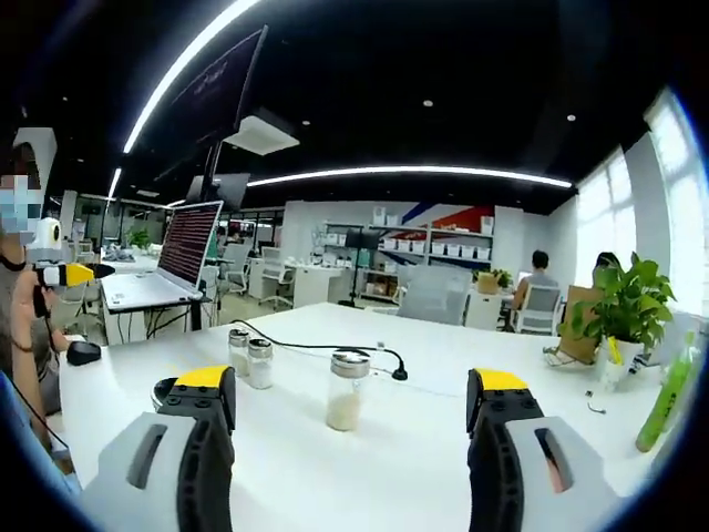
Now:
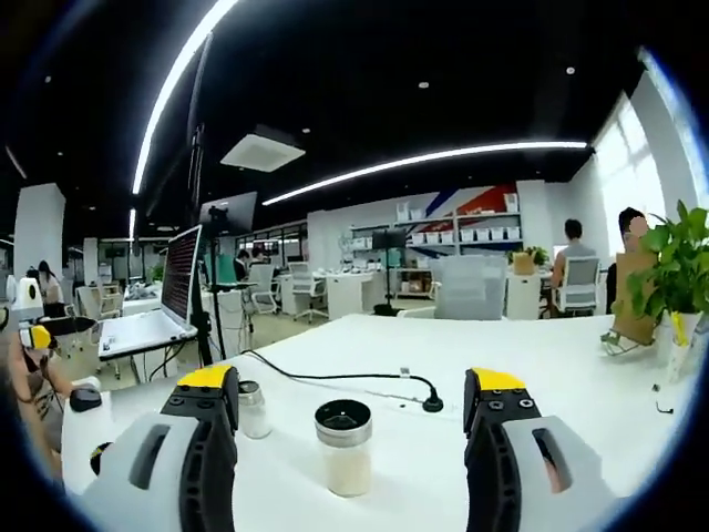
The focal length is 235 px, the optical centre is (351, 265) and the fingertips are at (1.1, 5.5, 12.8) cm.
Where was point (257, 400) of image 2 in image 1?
[267, 355]
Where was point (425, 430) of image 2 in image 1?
[395, 393]
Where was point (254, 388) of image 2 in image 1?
[266, 343]
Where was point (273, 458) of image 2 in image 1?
[273, 408]
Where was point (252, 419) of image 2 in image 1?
[258, 372]
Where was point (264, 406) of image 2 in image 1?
[271, 362]
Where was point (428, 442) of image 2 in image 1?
[398, 403]
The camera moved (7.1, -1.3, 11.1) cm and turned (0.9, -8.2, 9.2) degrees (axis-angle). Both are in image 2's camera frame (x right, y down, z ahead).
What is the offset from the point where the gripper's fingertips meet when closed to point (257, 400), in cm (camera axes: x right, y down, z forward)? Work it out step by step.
Same point in image 1: (267, 355)
Lens distortion: too large to triangulate
Depth by eye ≈ 27.2 cm
Right of the camera ≈ -13.3 cm
Down from the camera ≈ 19.1 cm
Offset = (right, down, depth) - fingertips = (-13.3, 19.1, 27.2) - (1.1, 5.5, 12.8) = (-14.4, 13.6, 14.4) cm
Would the fingertips close on that exact spot? no
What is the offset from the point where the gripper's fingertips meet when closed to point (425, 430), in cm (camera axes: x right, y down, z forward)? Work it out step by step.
Same point in image 1: (395, 393)
Lens distortion: too large to triangulate
Depth by eye ≈ 27.7 cm
Right of the camera ≈ 11.2 cm
Down from the camera ≈ 24.9 cm
Offset = (right, down, depth) - fingertips = (11.2, 24.9, 27.7) - (1.1, 5.5, 12.8) = (10.1, 19.4, 14.9) cm
Would the fingertips close on that exact spot? no
